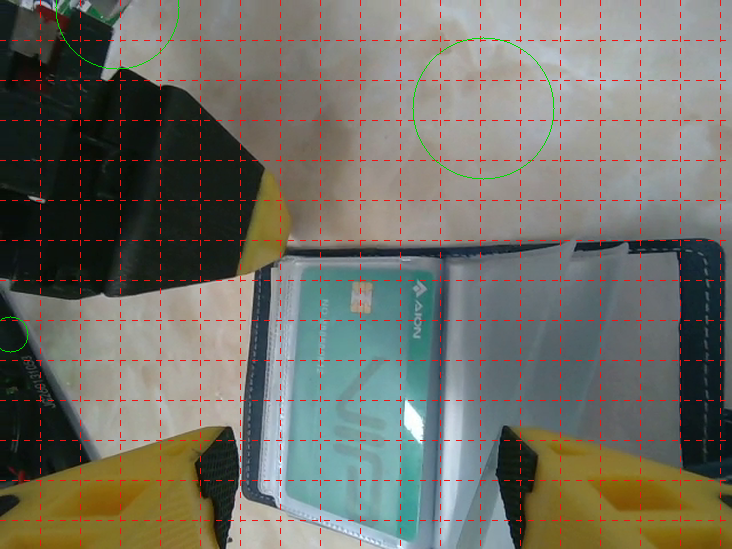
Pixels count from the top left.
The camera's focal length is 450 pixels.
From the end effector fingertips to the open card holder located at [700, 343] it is four inches.
